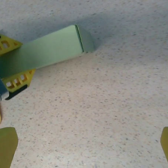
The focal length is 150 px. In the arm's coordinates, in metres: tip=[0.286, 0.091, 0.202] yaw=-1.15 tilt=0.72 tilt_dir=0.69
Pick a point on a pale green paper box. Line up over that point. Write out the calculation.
Pale green paper box: at (47, 51)
Spot straight below the gripper: (111, 120)
Offset right in the picture: about -0.080 m
Offset up in the picture: about 0.101 m
Picture right, in the arm's axes = (cos(yaw), sin(yaw)) = (cos(-1.15), sin(-1.15)) = (0.408, -0.913)
Picture up, in the arm's axes = (-sin(yaw), cos(yaw)) = (0.913, 0.408)
Move = offset right * picture right + offset up * picture up = -0.080 * (0.408, -0.913) + 0.101 * (0.913, 0.408) = (0.060, 0.114) m
Goal = tip + move = (0.286, 0.091) + (0.060, 0.114) = (0.346, 0.205) m
Length of the move = sqrt(0.060^2 + 0.114^2) = 0.129 m
Already lined up (within 0.02 m)? 0.129 >= 0.02, so no
